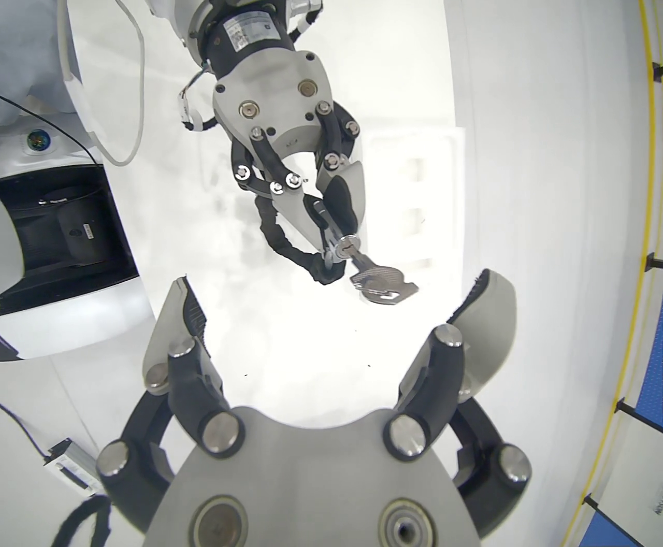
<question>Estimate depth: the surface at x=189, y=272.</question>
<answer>0.405 m</answer>
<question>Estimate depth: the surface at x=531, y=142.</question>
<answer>1.283 m</answer>
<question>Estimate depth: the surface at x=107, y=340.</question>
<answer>0.944 m</answer>
